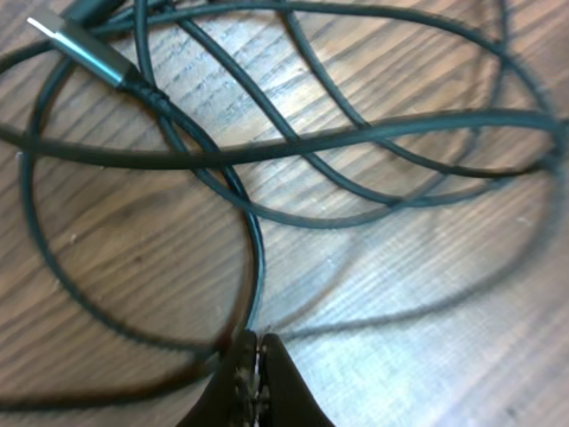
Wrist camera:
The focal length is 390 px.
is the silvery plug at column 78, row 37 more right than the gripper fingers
no
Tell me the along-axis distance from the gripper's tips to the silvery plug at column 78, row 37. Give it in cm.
7.2cm along the approach axis.
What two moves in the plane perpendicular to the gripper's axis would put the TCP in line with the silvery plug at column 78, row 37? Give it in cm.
The gripper should go 6.2cm left and 6.9cm up.
